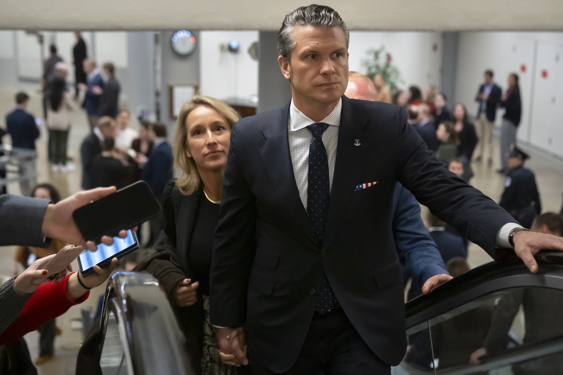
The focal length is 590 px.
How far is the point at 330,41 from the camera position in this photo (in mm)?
1898

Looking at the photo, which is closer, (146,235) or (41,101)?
(146,235)

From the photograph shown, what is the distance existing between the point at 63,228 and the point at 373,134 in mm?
1039

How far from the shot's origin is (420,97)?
14158 millimetres

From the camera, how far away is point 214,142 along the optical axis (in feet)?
8.90

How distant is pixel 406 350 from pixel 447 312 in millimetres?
211

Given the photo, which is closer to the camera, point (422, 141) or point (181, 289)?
point (422, 141)

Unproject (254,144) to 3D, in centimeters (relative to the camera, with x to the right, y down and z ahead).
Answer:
(-9, -15, 202)

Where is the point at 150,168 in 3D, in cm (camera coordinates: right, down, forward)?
(-171, -24, 766)

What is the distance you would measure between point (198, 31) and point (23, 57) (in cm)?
2262

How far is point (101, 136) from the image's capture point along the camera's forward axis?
839 cm

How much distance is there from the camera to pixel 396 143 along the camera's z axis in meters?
1.97

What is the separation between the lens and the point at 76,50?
53.8ft

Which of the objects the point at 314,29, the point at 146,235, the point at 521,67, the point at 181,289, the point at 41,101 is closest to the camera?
the point at 314,29

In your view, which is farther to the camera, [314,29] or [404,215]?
[404,215]

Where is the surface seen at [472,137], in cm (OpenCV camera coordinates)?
(381, -100, 1174)

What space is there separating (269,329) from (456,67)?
2080cm

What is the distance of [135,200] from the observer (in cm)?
155

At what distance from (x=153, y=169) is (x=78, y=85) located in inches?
424

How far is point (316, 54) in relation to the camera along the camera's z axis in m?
1.91

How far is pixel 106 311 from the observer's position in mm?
2274

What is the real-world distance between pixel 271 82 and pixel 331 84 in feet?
8.95

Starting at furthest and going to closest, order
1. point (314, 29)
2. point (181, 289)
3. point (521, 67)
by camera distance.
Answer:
point (521, 67), point (181, 289), point (314, 29)
